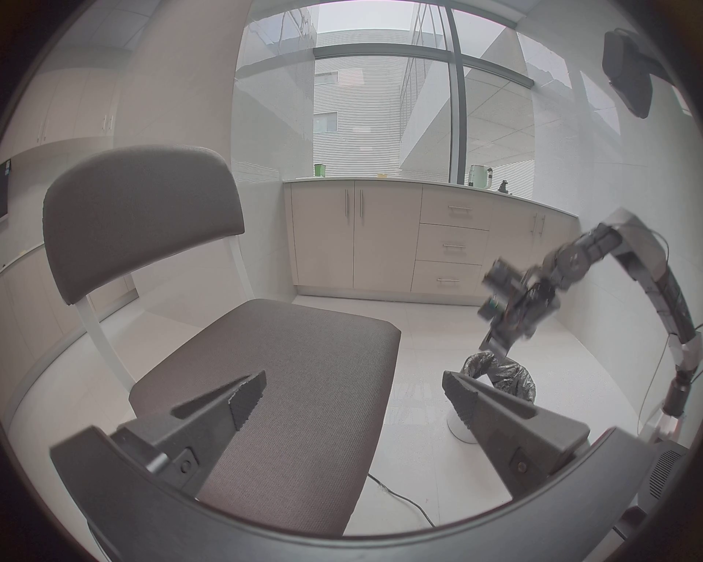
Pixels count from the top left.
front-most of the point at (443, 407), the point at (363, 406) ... point at (363, 406)
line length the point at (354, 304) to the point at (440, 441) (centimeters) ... 91.8
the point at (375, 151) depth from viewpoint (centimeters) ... 135.8
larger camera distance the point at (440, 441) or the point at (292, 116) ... point at (292, 116)
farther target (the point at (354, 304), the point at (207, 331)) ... point at (354, 304)
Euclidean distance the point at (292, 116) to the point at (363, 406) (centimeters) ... 142.3
